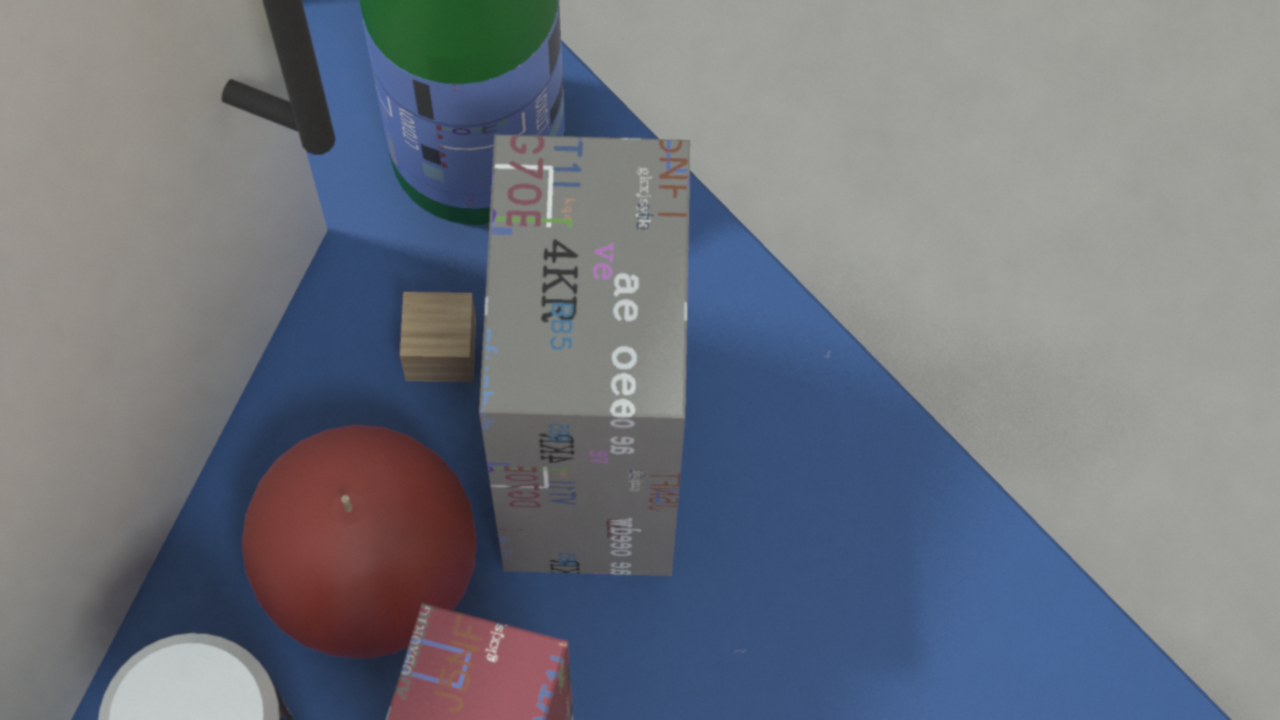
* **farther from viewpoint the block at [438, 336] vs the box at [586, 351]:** The block.
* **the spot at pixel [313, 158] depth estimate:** 89 cm.
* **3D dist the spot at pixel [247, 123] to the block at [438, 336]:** 13 cm.
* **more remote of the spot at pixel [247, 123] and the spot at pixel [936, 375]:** The spot at pixel [936, 375].
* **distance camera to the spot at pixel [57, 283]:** 65 cm.
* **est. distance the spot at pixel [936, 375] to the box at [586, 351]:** 96 cm.
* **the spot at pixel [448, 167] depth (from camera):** 84 cm.
